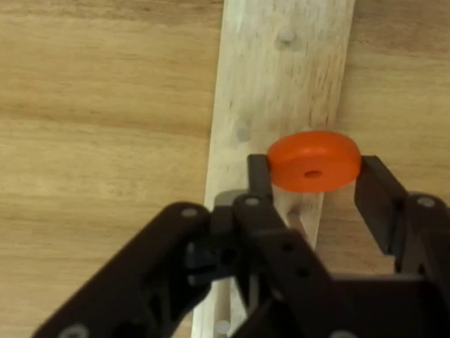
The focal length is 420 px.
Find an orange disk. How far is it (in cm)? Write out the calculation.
Position in the image: (314, 158)
Edges: (270, 165), (360, 158)
Apparent size = √((360 - 270)² + (165 - 158)²) = 90 px
True size ≈ 3.4 cm
Depth = focal length · true size / apparent size = 420 · 3.4 / 90 = 15.9 cm
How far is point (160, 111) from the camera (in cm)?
19.0
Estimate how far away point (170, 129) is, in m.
0.192
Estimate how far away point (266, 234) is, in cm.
10.2
